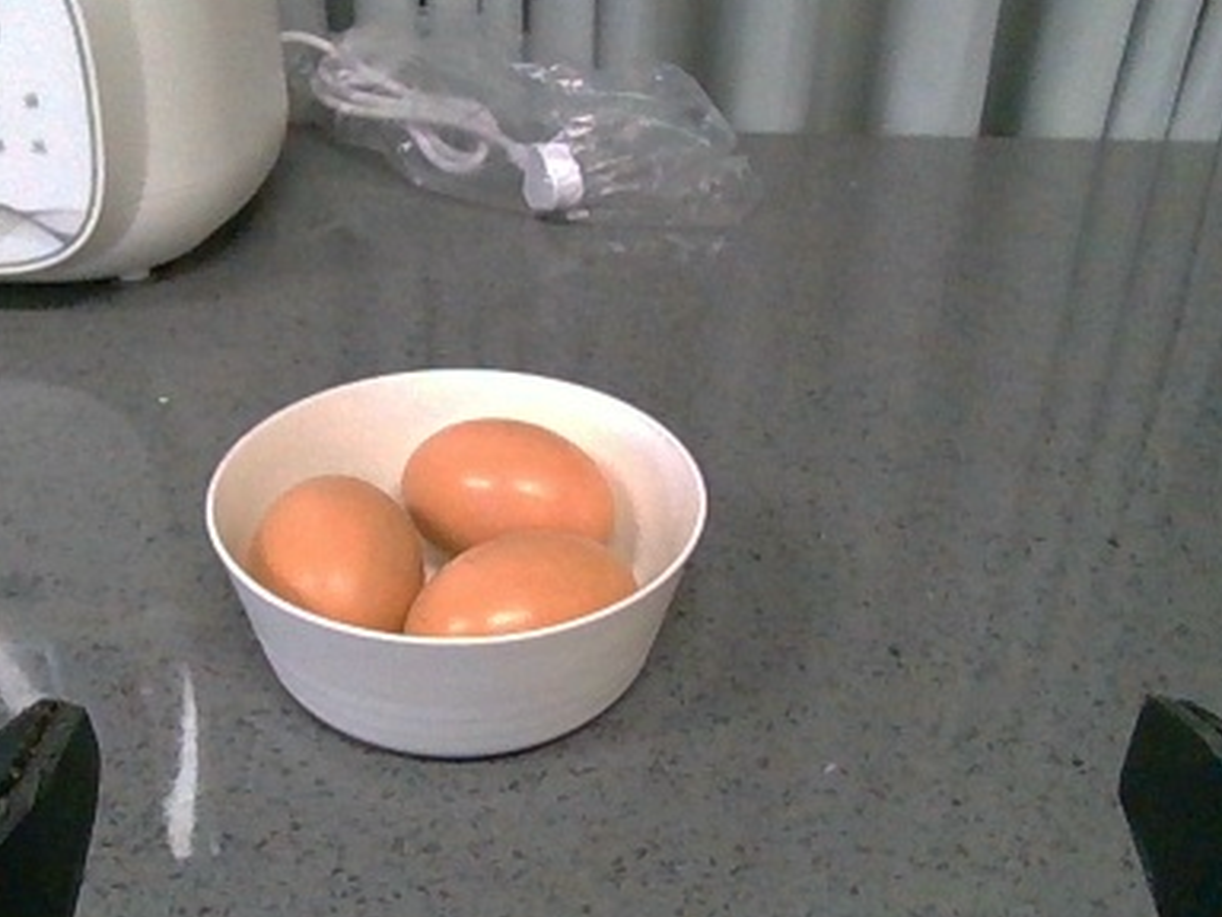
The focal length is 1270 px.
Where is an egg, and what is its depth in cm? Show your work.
Location: (335, 549)
Opposite edges: (266, 513), (420, 584)
Span in pixels = √((420 - 266)² + (584 - 513)²) = 170 px
True span ≈ 4.2 cm
Depth = focal length × true span / span in pixels = 1270 × 4.2 / 170 = 31.4 cm
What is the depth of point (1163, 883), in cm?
9.6
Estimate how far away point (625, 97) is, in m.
0.607
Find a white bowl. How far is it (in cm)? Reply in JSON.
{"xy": [456, 698], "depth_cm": 27.0}
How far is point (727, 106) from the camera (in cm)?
72.9
